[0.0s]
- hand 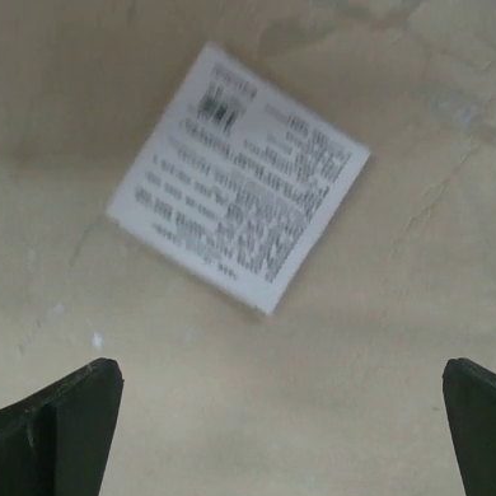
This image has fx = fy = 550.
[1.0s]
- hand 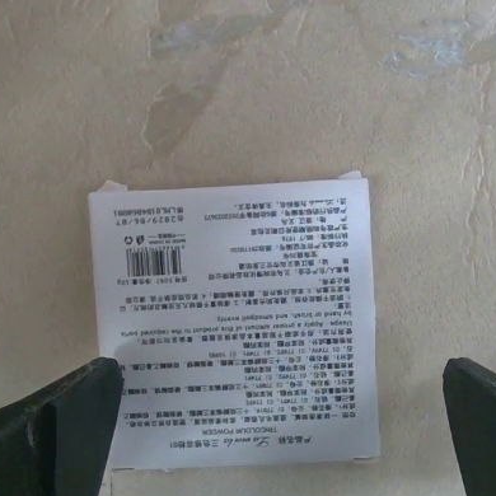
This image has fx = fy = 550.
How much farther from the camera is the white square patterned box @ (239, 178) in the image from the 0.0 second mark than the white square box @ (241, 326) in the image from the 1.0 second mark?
6.2 centimeters
